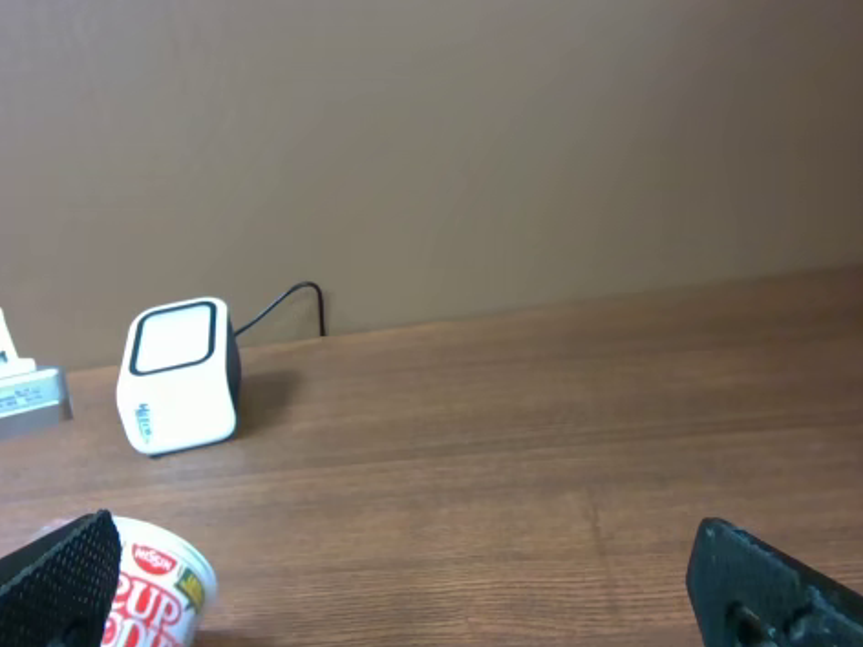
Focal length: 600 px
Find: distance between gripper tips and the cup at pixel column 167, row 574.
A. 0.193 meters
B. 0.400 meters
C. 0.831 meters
A
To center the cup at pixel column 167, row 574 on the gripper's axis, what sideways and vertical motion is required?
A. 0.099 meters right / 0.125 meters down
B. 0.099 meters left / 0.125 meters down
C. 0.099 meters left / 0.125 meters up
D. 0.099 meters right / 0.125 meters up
B
